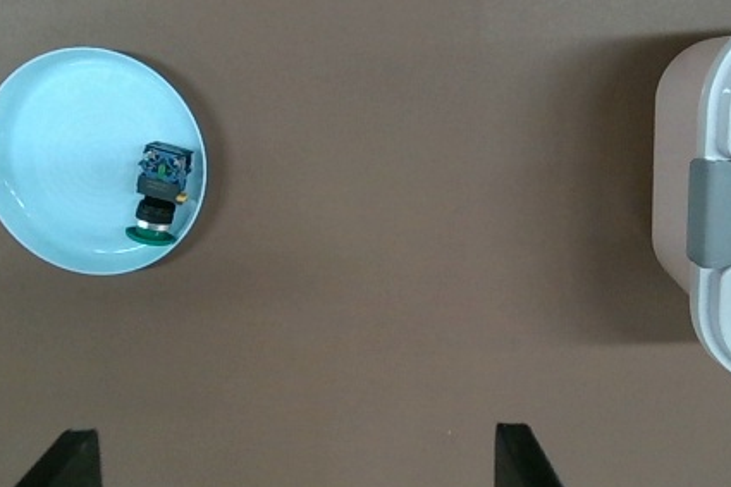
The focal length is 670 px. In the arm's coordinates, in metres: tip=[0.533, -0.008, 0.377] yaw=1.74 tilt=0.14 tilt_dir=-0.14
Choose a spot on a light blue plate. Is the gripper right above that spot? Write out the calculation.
Light blue plate: pixel (69, 126)
Going straight down, the gripper lands at: (351, 157)
Gap right in the image ≈ -0.230 m
Gap up in the image ≈ 0.028 m
Image right, in the arm's axes = (cos(yaw), sin(yaw)) = (cos(1.74), sin(1.74)) = (-0.168, 0.986)
Image up, in the arm's axes = (-sin(yaw), cos(yaw)) = (-0.986, -0.168)
Move = gap right × image right + gap up × image up = -0.230 × (-0.168, 0.986) + 0.028 × (-0.986, -0.168) = (0.011, -0.231) m
New position = tip + move = (0.533, -0.008) + (0.011, -0.231) = (0.544, -0.239) m
Length of the move = √(0.011² + (-0.231)²) = 0.231 m
Lined up (within 0.02 m)? 0.231 ≥ 0.02, so no
